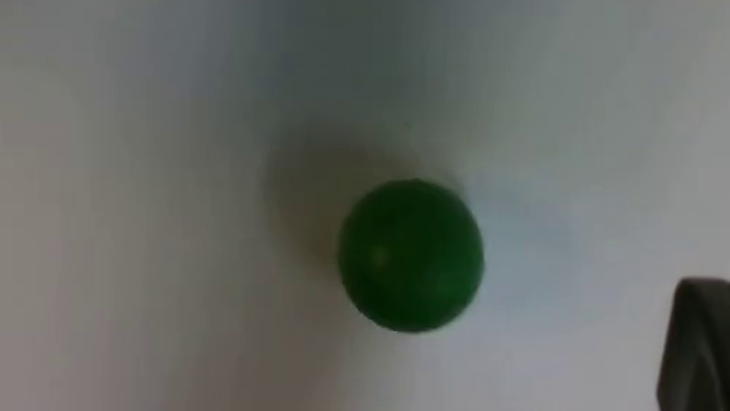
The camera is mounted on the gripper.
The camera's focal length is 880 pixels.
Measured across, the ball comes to 1.7 in.
